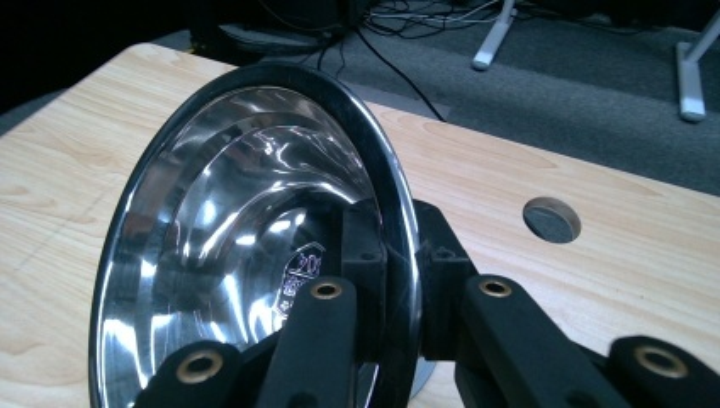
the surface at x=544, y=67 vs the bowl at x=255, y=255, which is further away The surface at x=544, y=67
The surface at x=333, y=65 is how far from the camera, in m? Around 1.565 m
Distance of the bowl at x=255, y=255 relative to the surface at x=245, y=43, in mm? Around 1606 mm
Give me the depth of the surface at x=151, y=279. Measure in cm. Around 15.9 cm
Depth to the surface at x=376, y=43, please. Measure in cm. Around 165.9 cm
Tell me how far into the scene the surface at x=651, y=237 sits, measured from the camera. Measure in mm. Around 315 mm
